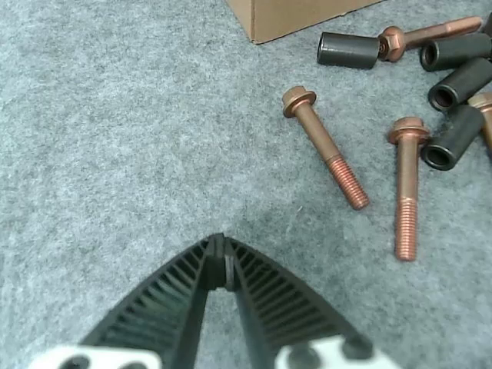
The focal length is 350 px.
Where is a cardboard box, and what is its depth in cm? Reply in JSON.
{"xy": [267, 19], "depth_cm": 20.9}
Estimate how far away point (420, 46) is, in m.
0.220
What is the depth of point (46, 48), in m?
0.227
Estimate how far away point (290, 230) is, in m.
0.176
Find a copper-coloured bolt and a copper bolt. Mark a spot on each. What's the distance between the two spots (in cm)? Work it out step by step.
Copper-coloured bolt: at (409, 132), depth ≈ 18.2 cm
Copper bolt: at (297, 99), depth ≈ 19.2 cm
Gap in the image plane ≈ 6.0 cm
Depth gap = 19.2 - 18.2 = 1.0 cm
Distance = sqrt(gap in the image plane^2 + depth gap^2) = sqrt(6.0^2 + 1.0^2) = 6.1 cm
